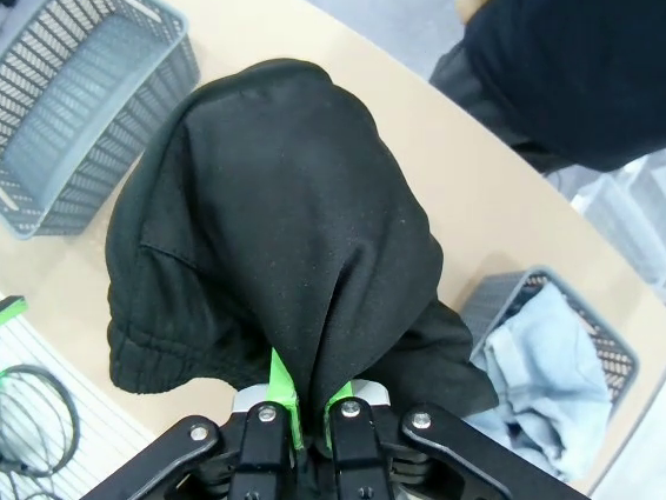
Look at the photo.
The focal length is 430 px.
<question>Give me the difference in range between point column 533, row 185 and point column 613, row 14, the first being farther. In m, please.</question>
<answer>around 0.209 m</answer>
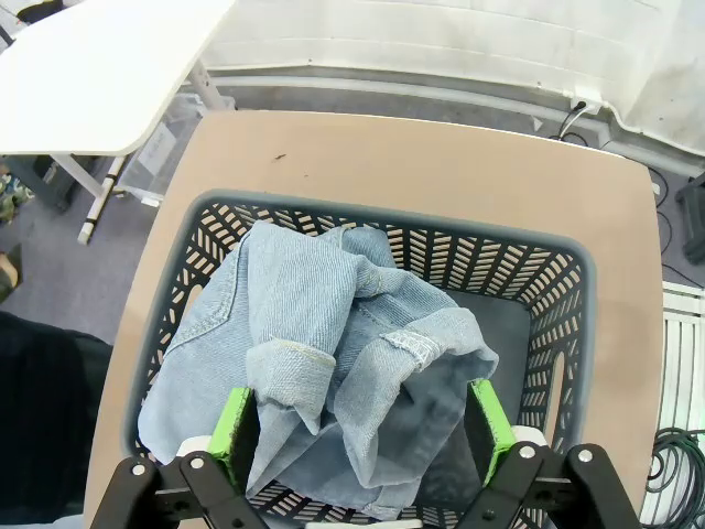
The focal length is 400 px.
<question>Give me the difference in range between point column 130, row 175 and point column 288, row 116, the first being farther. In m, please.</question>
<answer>around 1.030 m</answer>
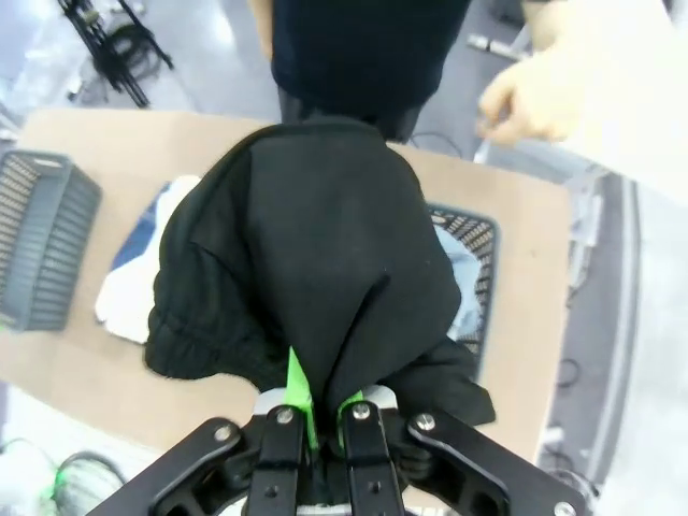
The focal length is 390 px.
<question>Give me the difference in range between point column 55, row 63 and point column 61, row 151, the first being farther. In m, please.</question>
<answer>around 0.962 m</answer>
